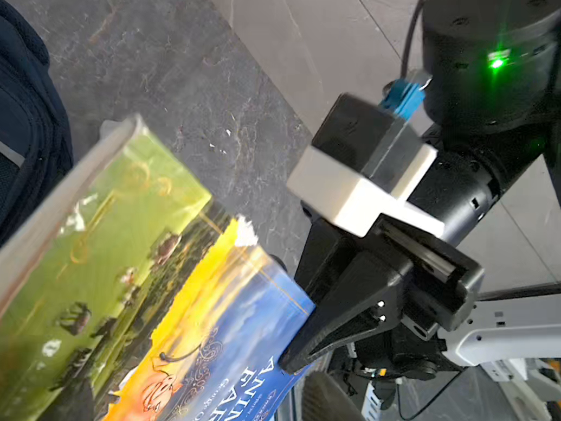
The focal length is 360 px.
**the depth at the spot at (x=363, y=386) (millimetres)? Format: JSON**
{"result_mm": 589}

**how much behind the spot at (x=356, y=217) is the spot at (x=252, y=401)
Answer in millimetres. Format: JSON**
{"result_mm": 54}

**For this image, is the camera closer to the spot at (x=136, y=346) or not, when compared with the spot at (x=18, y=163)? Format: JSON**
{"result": true}

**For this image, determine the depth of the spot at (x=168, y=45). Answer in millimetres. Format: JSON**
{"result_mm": 543}

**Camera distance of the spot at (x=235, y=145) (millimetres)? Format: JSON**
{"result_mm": 584}

